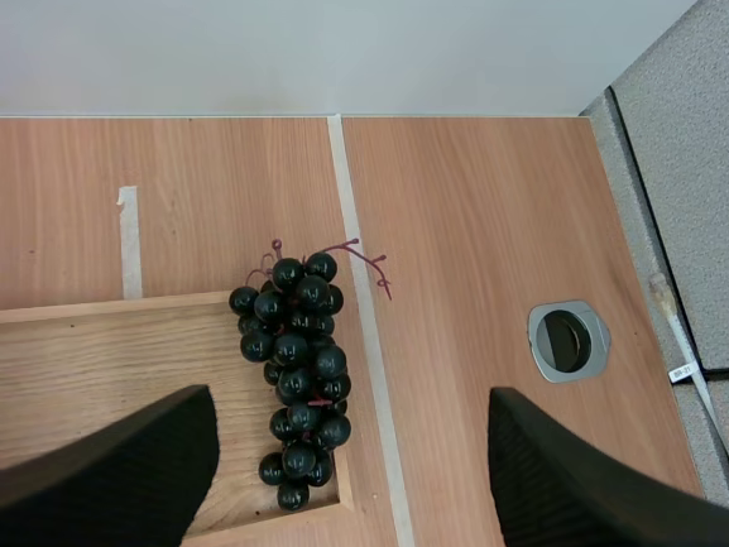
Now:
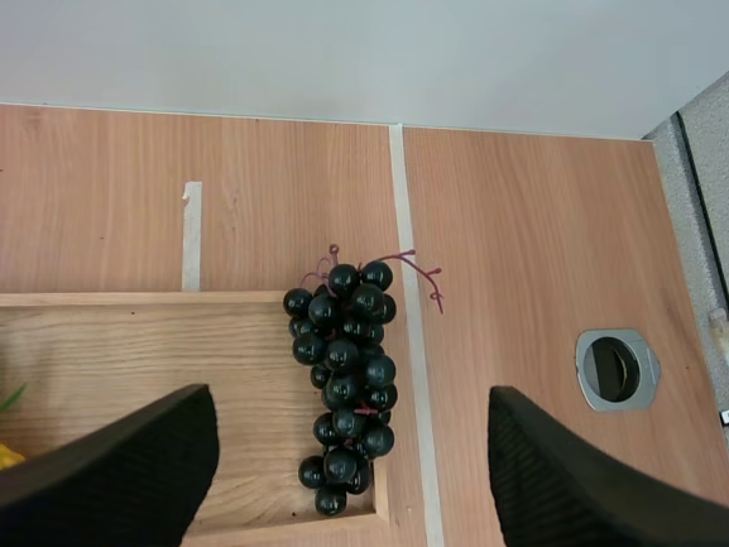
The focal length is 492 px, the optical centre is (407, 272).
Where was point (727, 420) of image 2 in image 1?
[674, 379]
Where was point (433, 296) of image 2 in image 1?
[381, 283]
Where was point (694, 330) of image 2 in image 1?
[640, 296]
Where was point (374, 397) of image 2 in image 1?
[327, 388]
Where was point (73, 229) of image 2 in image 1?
[0, 244]
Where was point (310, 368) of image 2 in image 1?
[262, 365]
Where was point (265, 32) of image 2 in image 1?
[186, 27]
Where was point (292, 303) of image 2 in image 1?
[239, 302]
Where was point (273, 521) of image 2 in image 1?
[237, 521]
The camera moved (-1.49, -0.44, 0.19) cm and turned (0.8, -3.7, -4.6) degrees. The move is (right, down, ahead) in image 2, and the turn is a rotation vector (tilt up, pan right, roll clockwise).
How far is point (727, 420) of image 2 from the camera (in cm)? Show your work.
In image 1: (674, 379)
Lens distortion: small
Corrected for the turn = (674, 379) rotated by (-0.8, 3.7, 4.6) degrees = (707, 414)
Shift in x = 707 - 727 = -20 px
Pixels from centre = 707 - 407 = 300 px
Depth = (focal length · move right - pixels from centre · move ahead) / shift = (492 · (-1.49) - 300 · 0.19) / (-20) = (-733.08 - 57) / (-20) = -790.08 / (-20) = 39.5 cm
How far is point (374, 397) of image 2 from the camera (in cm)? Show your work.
In image 1: (327, 388)
Lens distortion: small
Corrected for the turn = (327, 388) rotated by (-0.8, 3.7, 4.6) degrees = (350, 389)
Shift in x = 350 - 374 = -24 px
Pixels from centre = 350 - 407 = -57 px
Depth = (focal length · move right - pixels from centre · move ahead) / shift = (492 · (-1.49) - (-57) · 0.19) / (-24) = (-733.08 - (-10.83)) / (-24) = -722.25 / (-24) = 30.1 cm
